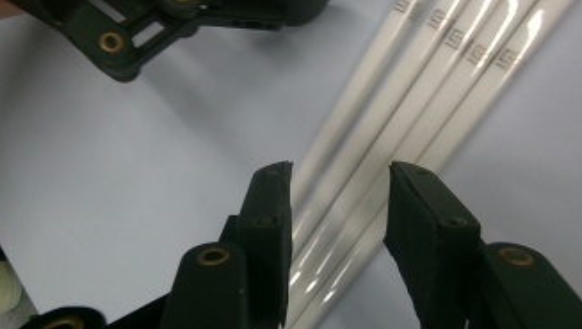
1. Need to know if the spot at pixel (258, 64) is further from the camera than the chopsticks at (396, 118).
Yes.
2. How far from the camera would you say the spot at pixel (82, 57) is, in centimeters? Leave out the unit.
19.3
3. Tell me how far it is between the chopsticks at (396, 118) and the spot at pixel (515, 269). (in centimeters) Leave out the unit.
6.2
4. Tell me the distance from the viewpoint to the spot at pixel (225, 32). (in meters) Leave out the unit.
0.151
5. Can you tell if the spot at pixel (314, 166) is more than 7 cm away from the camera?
Yes.
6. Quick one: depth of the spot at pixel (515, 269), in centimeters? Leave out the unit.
6.0
